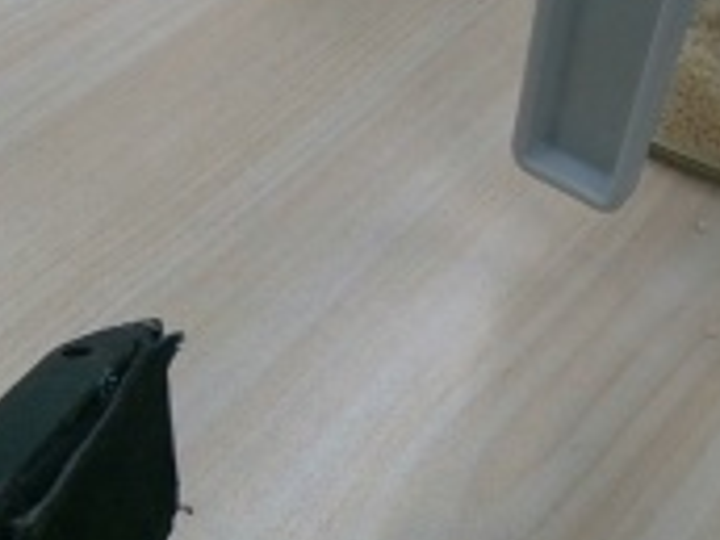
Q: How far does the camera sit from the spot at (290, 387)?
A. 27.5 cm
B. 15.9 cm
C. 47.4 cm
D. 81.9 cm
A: B
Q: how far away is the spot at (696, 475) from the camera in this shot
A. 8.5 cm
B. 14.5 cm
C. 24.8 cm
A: B
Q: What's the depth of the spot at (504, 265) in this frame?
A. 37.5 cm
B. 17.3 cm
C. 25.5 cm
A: B
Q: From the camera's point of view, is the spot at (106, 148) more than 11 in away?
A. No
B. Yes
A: A
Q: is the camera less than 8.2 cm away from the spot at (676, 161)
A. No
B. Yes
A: A
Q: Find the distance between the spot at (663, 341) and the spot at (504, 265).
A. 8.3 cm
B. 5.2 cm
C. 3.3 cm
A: C
